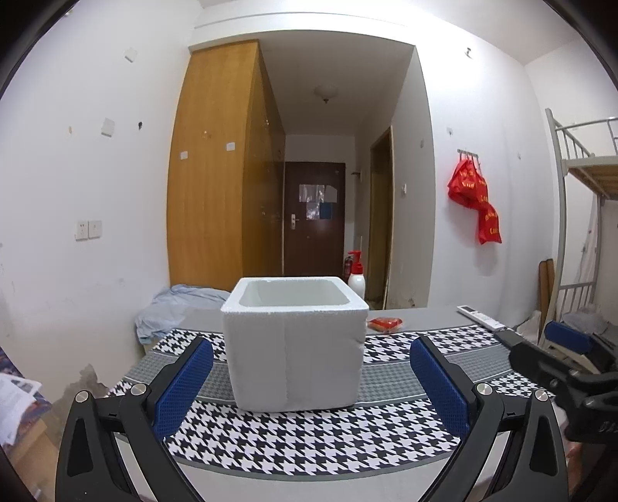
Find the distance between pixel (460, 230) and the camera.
139.2 centimeters
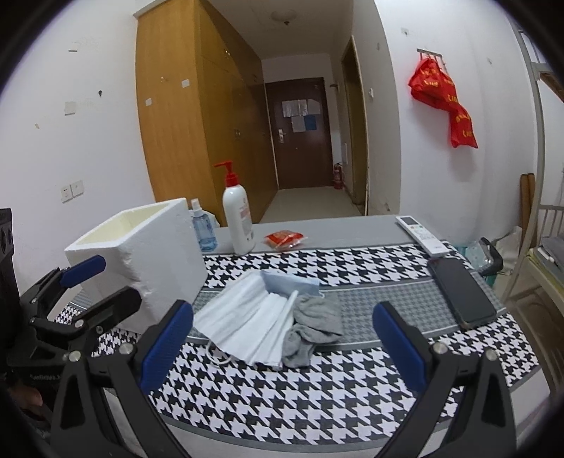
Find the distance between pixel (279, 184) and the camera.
393.0 centimeters
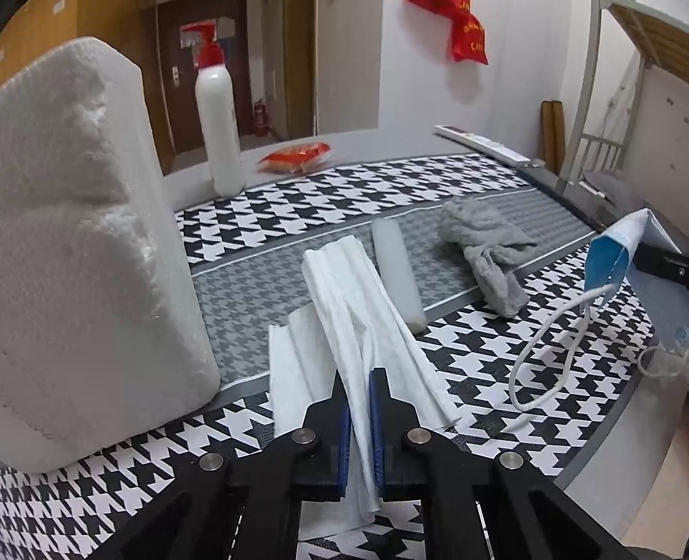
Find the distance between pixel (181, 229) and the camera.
26.2 centimeters
